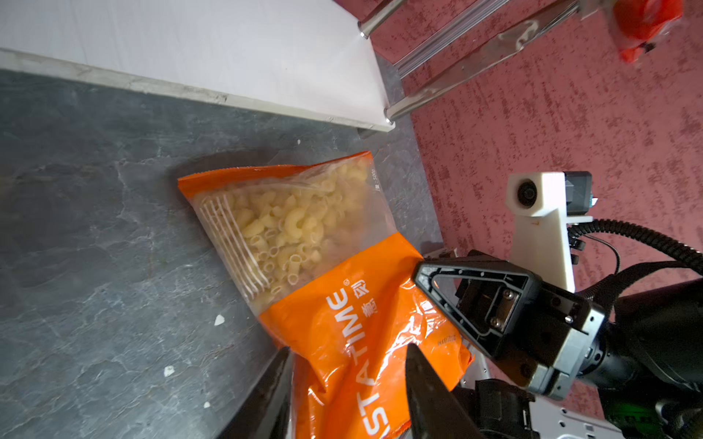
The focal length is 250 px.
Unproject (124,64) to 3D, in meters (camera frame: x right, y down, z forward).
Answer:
(-0.154, -0.098, 0.169)

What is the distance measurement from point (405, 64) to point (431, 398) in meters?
0.856

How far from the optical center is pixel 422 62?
737mm

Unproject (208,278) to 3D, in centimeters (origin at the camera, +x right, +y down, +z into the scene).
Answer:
(-13.4, 5.4, 23.5)

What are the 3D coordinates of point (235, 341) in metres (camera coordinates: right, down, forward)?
(-0.110, 0.112, 0.239)

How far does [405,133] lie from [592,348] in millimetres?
573

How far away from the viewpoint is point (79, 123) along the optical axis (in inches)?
7.62

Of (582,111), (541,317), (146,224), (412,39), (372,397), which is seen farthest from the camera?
(412,39)

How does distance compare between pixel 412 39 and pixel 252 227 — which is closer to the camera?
pixel 252 227

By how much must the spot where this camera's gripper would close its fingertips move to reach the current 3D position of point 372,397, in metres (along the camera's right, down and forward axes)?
(0.015, 0.053, 0.058)

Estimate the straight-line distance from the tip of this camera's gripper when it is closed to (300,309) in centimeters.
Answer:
8.6

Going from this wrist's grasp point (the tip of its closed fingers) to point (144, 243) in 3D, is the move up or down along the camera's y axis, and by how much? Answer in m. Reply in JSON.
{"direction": "up", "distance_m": 0.031}

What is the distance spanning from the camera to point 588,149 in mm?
537

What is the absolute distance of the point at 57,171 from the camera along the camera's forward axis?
0.179 m

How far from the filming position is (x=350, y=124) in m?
0.378

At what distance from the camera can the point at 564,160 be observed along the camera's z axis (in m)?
0.563

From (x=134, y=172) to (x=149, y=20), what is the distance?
11.2 cm

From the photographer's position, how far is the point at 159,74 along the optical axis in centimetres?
18.3

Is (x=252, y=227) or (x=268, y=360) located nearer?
(x=252, y=227)

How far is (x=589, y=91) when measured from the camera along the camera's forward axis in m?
0.530

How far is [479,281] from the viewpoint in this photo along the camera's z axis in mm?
197

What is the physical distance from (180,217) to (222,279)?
0.220 ft

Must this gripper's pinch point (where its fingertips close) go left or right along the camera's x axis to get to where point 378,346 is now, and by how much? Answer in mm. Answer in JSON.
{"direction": "right", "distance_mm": 20}

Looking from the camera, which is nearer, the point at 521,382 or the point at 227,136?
the point at 521,382

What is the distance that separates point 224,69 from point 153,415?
0.889ft

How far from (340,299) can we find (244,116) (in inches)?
9.74

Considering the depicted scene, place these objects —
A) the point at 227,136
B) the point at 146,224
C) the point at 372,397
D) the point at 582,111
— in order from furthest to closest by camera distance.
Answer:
the point at 582,111, the point at 227,136, the point at 146,224, the point at 372,397
